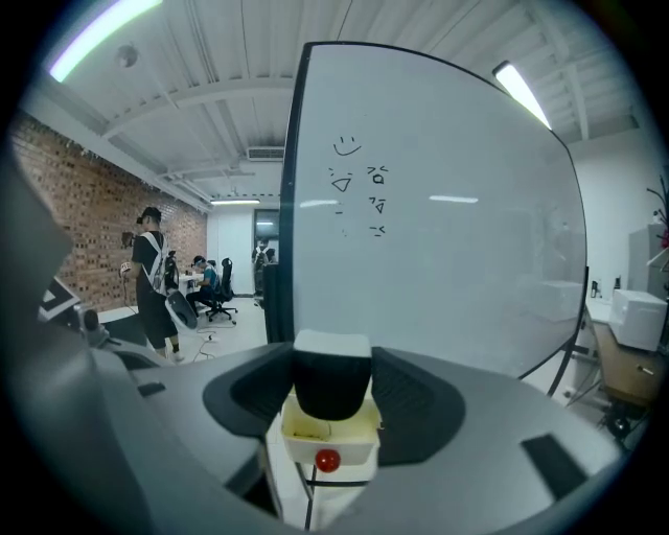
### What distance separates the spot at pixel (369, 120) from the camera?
19.9 centimetres.

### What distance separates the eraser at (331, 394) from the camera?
8.7 centimetres.

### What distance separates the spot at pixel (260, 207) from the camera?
322.7 centimetres.

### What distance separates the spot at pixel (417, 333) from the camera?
21.3 centimetres.

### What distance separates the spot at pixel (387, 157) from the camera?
20.2 centimetres.

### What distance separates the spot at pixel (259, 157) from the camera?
189.4 centimetres.

